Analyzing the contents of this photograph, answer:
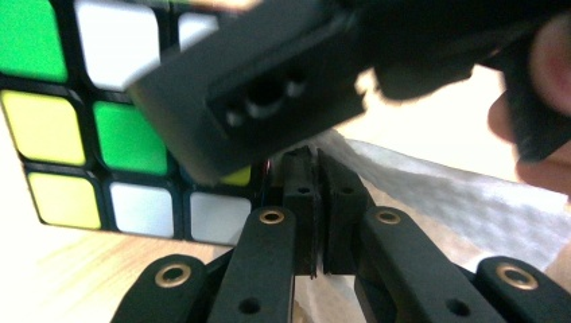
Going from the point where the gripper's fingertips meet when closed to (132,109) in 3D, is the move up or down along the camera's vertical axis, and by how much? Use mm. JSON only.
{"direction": "up", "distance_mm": 16}

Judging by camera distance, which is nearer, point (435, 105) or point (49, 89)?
point (49, 89)

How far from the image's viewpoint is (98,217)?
6.2 cm

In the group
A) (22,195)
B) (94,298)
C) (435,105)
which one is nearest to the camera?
(94,298)

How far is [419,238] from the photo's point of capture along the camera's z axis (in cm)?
7.4

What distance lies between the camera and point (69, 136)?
0.053 m

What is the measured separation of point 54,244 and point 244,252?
0.539 ft

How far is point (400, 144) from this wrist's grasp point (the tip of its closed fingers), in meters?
0.157

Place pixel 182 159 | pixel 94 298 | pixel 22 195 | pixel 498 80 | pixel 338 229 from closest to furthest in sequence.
1. pixel 182 159
2. pixel 338 229
3. pixel 94 298
4. pixel 22 195
5. pixel 498 80

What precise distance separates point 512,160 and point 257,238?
254 millimetres

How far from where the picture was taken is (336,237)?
0.091 meters

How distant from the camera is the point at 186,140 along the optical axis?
0.045 meters

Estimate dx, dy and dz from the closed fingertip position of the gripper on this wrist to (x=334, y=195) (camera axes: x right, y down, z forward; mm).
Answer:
(5, 3, -26)

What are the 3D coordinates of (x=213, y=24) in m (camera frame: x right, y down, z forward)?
(-0.011, -0.021, 0.044)

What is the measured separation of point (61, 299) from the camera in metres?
0.151

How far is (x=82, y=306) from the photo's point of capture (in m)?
0.149

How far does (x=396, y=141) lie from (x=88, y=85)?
234mm

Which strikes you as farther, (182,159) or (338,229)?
(338,229)

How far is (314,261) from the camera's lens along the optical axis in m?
0.094

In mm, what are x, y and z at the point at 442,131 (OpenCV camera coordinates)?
(139, -27, 259)

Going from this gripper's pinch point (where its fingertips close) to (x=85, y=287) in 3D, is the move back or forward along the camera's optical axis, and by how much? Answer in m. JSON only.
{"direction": "forward", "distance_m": 0.042}

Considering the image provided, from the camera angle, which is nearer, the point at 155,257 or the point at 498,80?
the point at 155,257

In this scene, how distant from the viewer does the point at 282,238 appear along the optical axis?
2.92 inches

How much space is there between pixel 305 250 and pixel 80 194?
0.062 meters

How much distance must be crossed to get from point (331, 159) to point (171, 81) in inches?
3.09

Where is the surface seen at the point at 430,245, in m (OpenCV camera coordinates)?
(0.036, 0.021, 0.072)

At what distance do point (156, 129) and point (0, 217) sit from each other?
21.2 cm
